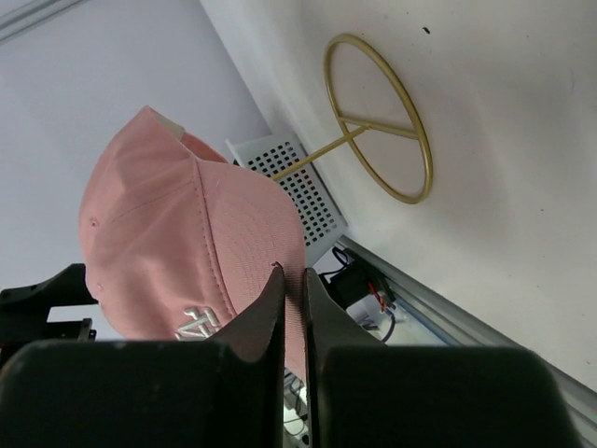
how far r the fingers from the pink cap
about 7.8 cm
